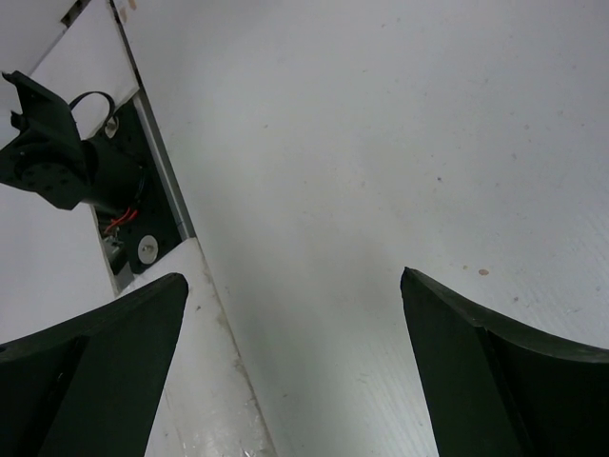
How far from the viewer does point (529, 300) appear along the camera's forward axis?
0.749 ft

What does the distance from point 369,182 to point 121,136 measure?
31.0 cm

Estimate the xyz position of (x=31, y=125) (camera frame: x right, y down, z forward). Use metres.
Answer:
(-0.204, -0.079, 0.276)

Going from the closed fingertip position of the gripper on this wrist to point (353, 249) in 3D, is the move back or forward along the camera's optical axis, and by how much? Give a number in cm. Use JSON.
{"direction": "forward", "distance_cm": 13.9}

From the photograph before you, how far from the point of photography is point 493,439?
0.077 m

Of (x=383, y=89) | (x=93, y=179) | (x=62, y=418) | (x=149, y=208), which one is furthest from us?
(x=149, y=208)

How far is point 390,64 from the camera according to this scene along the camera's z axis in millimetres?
292

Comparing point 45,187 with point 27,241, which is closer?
point 45,187

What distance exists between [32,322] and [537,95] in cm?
60.5

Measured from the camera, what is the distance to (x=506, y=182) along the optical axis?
0.242 meters

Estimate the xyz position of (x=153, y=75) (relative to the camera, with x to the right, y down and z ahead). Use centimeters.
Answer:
(-17.7, -18.0, 43.2)

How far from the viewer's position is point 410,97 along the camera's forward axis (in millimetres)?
281

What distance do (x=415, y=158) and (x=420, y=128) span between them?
0.90 inches

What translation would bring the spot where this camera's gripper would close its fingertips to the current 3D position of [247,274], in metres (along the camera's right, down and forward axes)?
(-0.046, 0.019, 0.183)

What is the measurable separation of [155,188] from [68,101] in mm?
236

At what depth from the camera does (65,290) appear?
1.514 feet

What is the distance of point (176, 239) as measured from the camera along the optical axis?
1.227ft

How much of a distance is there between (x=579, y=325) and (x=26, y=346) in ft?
0.848

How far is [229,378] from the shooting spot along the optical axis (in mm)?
326

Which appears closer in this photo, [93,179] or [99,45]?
[93,179]

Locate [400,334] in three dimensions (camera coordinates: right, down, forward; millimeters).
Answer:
(66, 72, 263)

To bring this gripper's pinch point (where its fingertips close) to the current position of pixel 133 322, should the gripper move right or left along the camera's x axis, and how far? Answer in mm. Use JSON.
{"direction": "left", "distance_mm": 43}

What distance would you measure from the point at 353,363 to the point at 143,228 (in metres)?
0.261

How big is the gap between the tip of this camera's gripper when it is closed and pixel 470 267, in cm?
14.9

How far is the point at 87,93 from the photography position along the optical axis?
0.445 metres

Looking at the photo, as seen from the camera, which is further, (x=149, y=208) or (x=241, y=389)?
(x=149, y=208)

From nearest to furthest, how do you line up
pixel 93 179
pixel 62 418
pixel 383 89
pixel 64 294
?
pixel 62 418, pixel 383 89, pixel 93 179, pixel 64 294
